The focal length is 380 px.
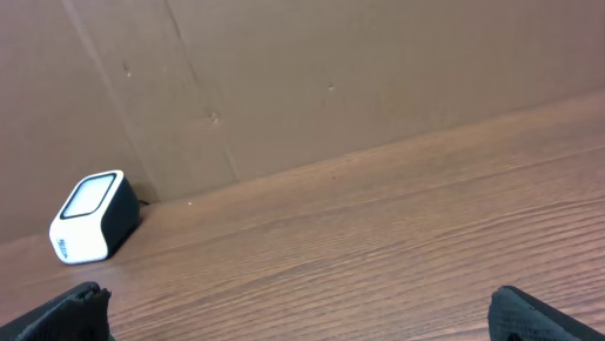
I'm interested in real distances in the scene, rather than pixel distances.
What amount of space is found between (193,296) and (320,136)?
12.50 inches

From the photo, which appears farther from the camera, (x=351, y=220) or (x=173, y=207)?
(x=173, y=207)

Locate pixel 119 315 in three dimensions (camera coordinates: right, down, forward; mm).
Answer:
(-202, 160, 423)

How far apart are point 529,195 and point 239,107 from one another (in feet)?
1.367

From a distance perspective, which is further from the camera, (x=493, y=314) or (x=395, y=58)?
(x=395, y=58)

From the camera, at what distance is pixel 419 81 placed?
57.9 centimetres

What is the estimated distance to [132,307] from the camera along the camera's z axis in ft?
1.407

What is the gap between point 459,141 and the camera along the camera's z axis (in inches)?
21.75

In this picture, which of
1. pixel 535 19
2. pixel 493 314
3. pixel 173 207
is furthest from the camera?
pixel 173 207

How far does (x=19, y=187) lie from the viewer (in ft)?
2.216

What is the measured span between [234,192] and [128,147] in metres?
0.194

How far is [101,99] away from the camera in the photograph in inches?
23.71

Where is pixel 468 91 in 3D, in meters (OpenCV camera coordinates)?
(0.257, -0.123, 0.583)

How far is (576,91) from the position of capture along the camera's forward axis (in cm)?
58.0

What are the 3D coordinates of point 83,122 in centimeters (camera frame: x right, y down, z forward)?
(-35.5, -7.8, 62.0)

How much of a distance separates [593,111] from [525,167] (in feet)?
0.581

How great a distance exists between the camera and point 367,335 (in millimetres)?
306

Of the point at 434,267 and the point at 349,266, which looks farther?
the point at 349,266

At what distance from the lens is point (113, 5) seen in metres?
0.541

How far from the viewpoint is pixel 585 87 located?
0.578 m

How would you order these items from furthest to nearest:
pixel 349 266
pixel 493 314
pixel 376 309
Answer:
pixel 349 266, pixel 376 309, pixel 493 314

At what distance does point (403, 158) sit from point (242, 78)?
0.271 meters

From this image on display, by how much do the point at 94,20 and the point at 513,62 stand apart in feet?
2.045
